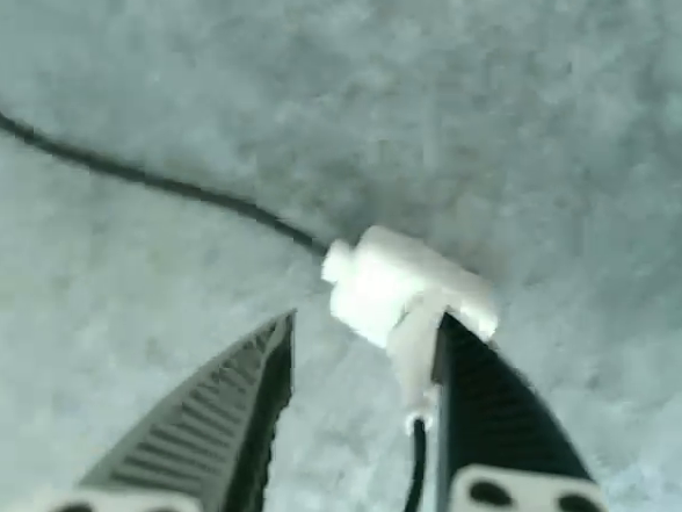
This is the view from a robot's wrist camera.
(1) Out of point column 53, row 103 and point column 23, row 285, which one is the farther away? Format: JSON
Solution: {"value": "point column 23, row 285"}
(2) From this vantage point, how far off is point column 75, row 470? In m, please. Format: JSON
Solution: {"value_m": 0.23}
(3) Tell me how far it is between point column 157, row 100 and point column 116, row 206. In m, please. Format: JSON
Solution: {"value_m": 0.04}
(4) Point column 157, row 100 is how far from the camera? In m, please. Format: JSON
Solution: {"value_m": 0.16}
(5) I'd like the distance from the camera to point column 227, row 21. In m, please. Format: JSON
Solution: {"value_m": 0.15}
